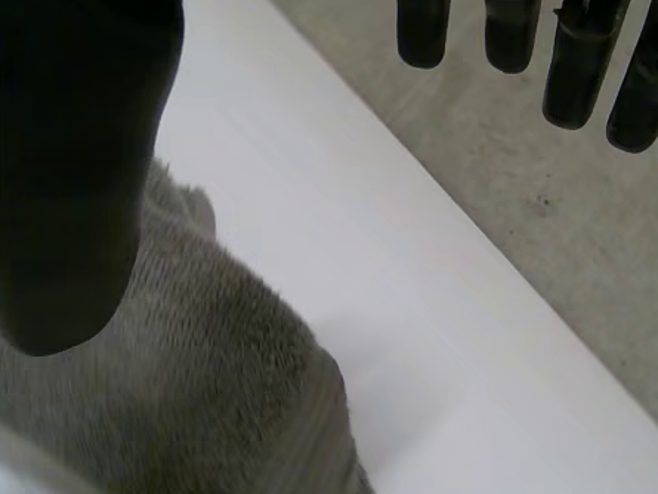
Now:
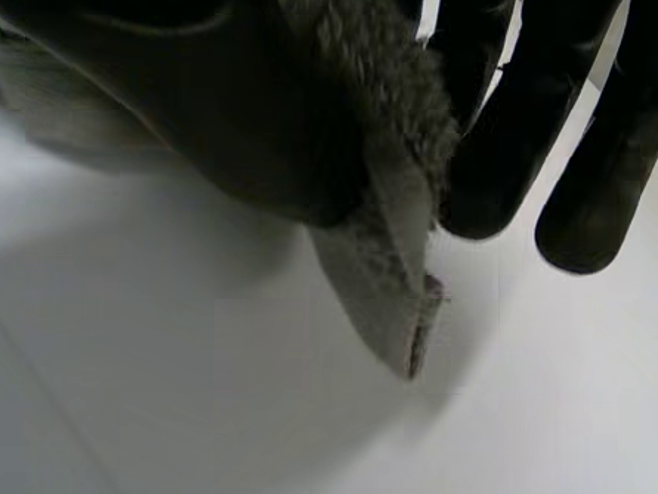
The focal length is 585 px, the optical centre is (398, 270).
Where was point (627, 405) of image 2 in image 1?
out of view
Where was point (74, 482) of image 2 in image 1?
out of view
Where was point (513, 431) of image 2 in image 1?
out of view
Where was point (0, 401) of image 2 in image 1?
out of view
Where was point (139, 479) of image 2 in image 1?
out of view
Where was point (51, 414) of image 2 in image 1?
out of view
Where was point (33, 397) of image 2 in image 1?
out of view
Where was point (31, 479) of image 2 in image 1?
out of view
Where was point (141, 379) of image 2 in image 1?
out of view
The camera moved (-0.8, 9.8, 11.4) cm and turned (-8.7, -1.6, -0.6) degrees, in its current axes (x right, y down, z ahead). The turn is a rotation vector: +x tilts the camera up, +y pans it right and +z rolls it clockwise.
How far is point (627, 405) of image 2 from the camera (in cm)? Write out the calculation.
Same point in image 1: out of view, so can't triangulate
Depth ~ 21.1 cm
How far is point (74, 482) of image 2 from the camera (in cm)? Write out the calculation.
Same point in image 1: out of view, so can't triangulate
Depth ~ 9.1 cm
